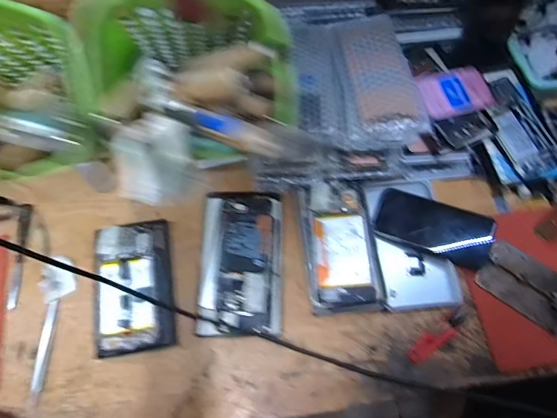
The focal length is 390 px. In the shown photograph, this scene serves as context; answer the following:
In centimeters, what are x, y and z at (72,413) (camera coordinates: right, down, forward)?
(-24.1, 23.9, 45.8)

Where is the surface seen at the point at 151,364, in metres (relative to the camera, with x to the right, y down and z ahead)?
(-0.157, 0.193, 0.482)

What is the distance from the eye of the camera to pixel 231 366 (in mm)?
479

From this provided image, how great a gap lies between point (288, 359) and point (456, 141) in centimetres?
36.1

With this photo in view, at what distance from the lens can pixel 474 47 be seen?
0.602 meters

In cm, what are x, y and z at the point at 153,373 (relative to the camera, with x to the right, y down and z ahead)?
(-15.4, 20.3, 47.9)

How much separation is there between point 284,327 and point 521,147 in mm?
410

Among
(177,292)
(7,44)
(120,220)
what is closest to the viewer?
(7,44)

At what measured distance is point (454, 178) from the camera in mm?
562

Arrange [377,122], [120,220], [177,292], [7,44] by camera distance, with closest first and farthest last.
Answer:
[7,44] < [377,122] < [177,292] < [120,220]

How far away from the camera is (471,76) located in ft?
1.760

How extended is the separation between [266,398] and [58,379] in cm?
25.3

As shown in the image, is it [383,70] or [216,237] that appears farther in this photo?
[216,237]

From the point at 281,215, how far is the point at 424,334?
24.2 centimetres

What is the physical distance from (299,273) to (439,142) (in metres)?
0.263

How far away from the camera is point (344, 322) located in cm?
49.7

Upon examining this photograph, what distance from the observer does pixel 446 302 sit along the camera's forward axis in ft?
1.637

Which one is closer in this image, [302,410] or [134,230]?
[302,410]

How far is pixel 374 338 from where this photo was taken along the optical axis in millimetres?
488

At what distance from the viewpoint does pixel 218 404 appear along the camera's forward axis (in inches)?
18.32

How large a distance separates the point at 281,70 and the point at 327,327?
1.209 ft

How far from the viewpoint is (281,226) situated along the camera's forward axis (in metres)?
0.548

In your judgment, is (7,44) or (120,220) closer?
(7,44)
